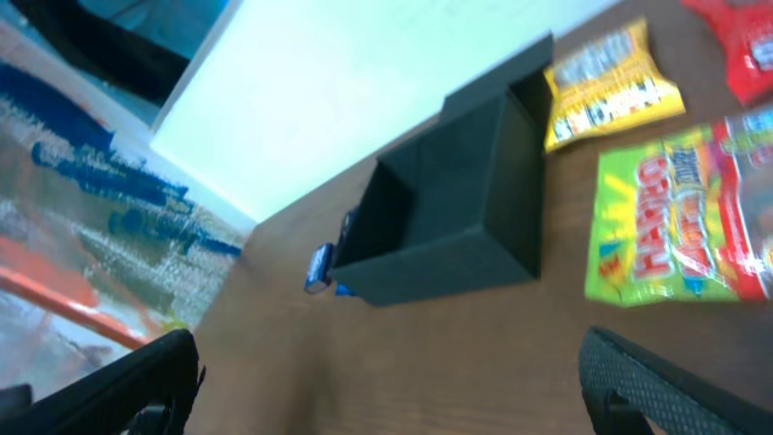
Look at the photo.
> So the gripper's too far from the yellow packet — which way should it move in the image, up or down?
Up.
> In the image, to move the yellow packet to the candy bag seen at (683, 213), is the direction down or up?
Down.
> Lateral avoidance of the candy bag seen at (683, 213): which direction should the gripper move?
Left.
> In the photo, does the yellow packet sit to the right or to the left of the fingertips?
Right.
